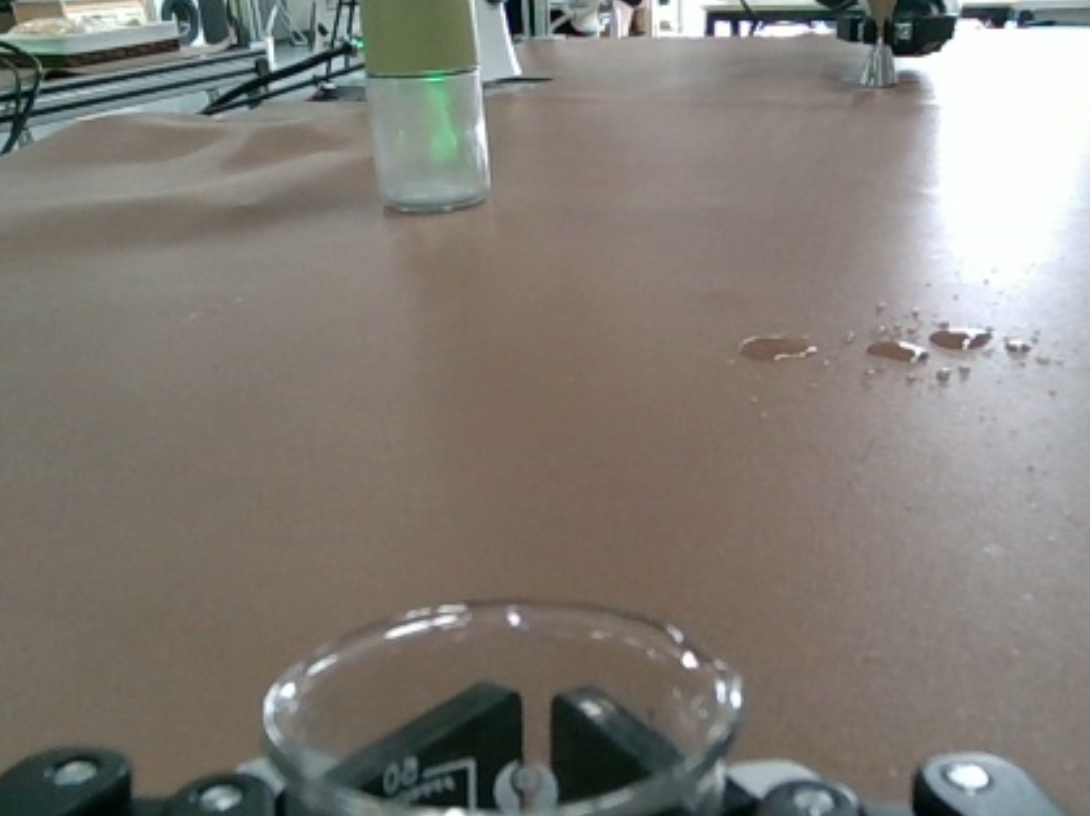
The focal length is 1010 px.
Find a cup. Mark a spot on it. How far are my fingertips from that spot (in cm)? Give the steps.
Where the fingertips would meet: pixel (548, 711), depth: about 16.4 cm
Cup: pixel (499, 770), depth: about 13.0 cm
Forward = object depth - fingertip depth = 13.0 - 16.4 = -3.4 cm
Right of the fingertips: about -0.4 cm
Down from the fingertips: about -0.4 cm
Total distance = sqrt(forward^2 + right^2 + down^2) = sqrt((-3.4)^2 + (-0.4)^2 + (-0.4)^2) = 3.4 cm
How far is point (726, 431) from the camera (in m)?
0.33
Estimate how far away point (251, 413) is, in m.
0.36
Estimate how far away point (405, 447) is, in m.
0.33
